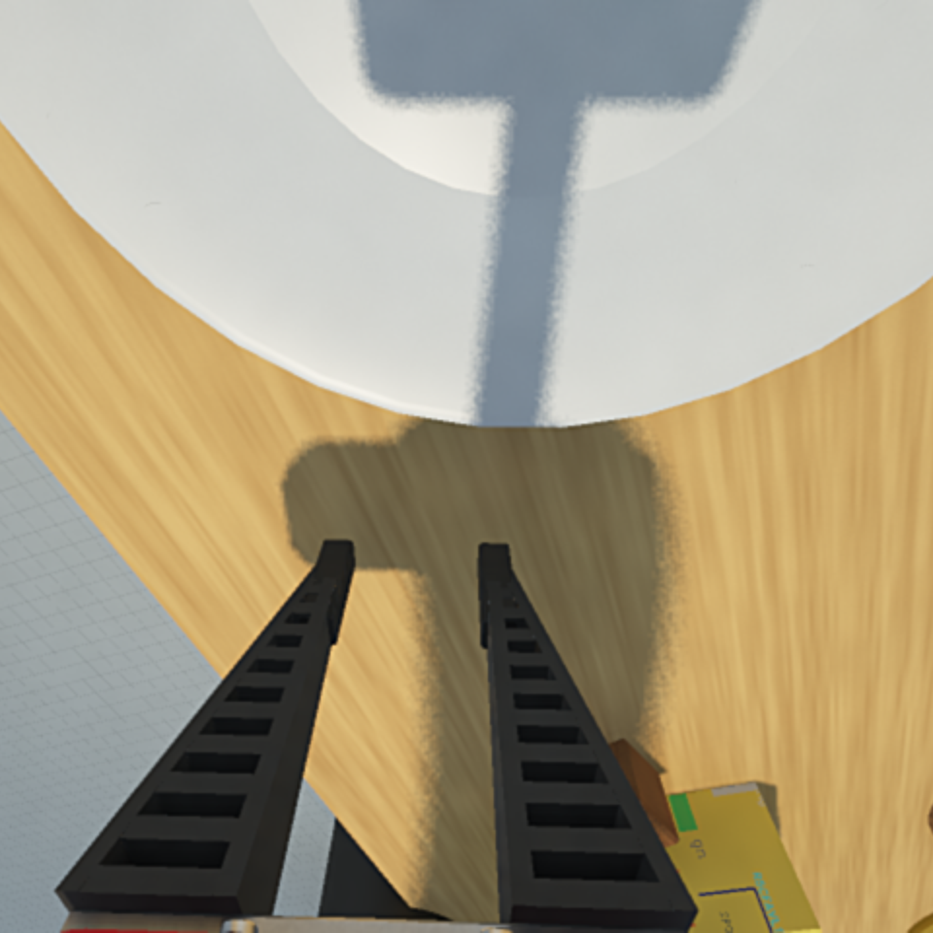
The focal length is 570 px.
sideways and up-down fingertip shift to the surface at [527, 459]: 31 millimetres right; 27 millimetres up.
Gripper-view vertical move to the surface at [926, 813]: Down.
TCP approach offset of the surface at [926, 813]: 11 millimetres.
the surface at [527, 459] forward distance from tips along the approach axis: 9 millimetres.
